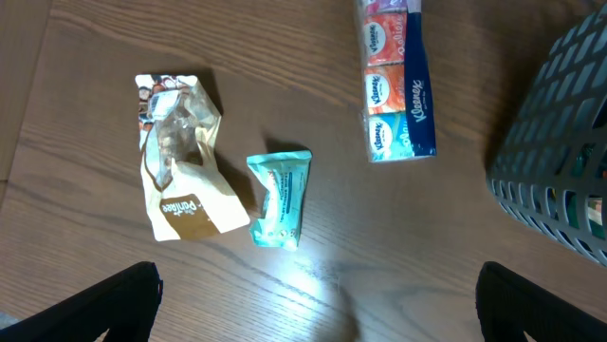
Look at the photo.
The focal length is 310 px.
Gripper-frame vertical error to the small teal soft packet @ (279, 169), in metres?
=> Down by 0.088 metres.
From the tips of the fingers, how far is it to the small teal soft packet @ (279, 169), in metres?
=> 0.276 metres.
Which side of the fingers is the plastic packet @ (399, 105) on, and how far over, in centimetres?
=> Right by 10.4 centimetres.
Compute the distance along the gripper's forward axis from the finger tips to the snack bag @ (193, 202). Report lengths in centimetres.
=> 25.3 centimetres.
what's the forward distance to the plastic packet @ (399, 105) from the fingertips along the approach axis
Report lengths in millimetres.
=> 265 millimetres.
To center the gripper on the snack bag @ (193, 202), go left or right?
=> Left.
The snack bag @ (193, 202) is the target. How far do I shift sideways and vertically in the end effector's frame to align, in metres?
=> Left by 0.139 metres, then down by 0.130 metres.
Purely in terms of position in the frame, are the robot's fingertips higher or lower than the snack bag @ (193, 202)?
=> Lower.
